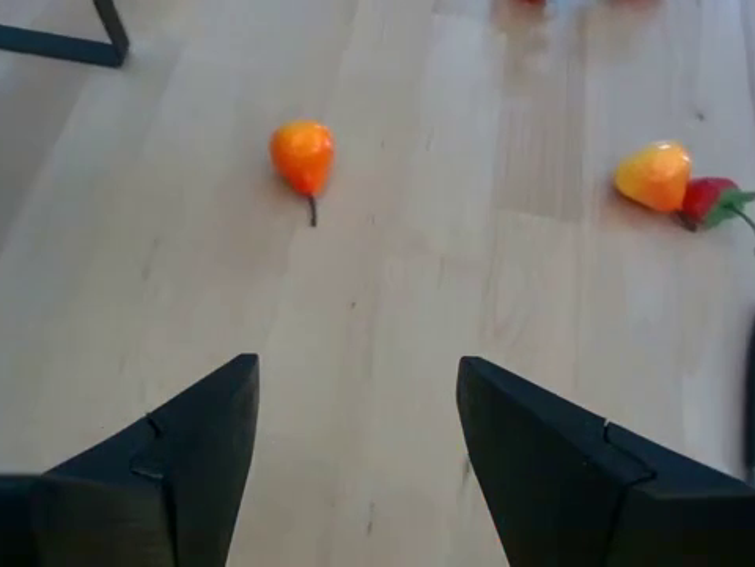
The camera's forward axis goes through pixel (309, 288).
**Work out the vector from the gripper's fingertips to the thin dark bar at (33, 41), giving x, y, z in meters along the camera axes x forward, y left, z up.**
[0.190, 0.174, 0.166]

